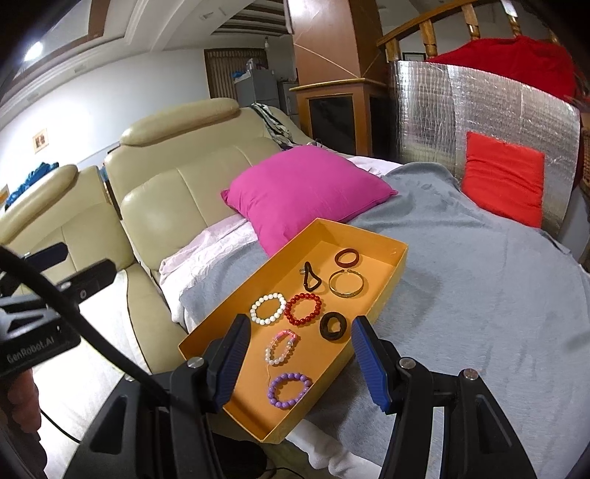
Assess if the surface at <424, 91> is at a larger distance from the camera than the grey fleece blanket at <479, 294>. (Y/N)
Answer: Y.
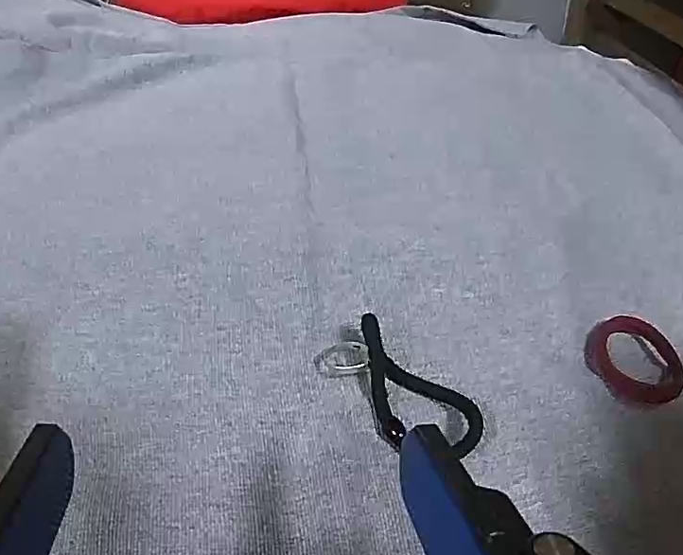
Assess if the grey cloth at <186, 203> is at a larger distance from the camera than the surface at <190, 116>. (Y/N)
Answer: N.
